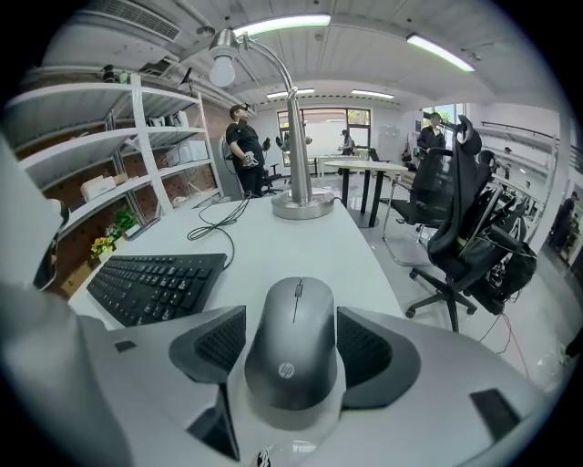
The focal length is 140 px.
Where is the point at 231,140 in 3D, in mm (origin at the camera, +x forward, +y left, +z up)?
(1446, 730, 1229)

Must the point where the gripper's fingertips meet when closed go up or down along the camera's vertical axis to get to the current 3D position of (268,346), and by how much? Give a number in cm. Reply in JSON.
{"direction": "down", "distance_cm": 2.1}

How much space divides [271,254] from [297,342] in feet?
0.45

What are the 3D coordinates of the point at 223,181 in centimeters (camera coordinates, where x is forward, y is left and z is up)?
(260.9, 139.1, 121.1)

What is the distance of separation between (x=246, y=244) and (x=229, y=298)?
0.10 metres

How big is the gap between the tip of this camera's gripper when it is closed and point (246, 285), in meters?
0.07

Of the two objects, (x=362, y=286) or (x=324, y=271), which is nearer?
(x=362, y=286)

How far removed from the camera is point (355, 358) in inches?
2.90

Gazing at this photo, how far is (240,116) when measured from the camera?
1.45 metres

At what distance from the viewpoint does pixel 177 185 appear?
5.655ft

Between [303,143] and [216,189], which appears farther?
[216,189]

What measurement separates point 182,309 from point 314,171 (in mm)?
5658

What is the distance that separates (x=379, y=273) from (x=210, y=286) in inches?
7.99

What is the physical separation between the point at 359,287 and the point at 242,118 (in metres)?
2.29

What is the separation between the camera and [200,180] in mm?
2276

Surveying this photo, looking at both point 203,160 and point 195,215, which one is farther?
point 203,160

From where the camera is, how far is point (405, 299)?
841 millimetres

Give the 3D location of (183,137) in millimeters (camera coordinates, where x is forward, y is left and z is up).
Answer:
(1337, 1440, 1375)

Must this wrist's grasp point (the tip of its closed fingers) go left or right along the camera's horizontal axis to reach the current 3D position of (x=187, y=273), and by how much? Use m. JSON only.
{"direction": "left", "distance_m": 0.126}

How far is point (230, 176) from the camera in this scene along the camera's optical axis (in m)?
2.56

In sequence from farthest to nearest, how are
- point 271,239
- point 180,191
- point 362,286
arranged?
point 180,191 → point 271,239 → point 362,286

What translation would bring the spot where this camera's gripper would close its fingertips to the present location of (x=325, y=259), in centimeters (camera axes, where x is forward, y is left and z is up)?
(7.7, -5.5, 2.5)

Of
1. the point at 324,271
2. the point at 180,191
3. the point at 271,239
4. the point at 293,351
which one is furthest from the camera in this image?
the point at 180,191

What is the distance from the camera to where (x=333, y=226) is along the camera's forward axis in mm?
250

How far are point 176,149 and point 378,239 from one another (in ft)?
8.79

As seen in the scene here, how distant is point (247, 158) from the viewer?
148.3 cm

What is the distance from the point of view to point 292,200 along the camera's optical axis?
1.045 feet
